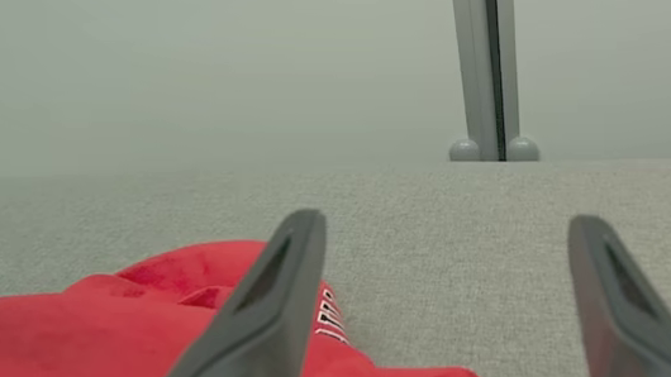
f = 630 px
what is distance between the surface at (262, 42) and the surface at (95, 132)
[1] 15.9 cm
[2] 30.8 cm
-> 2
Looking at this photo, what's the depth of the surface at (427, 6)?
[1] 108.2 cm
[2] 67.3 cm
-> 2
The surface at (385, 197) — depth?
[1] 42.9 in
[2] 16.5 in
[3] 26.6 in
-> 2
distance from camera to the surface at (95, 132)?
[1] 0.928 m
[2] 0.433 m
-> 1
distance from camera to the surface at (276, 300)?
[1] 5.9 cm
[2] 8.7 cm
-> 2
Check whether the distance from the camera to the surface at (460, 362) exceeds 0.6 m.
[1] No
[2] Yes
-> 1
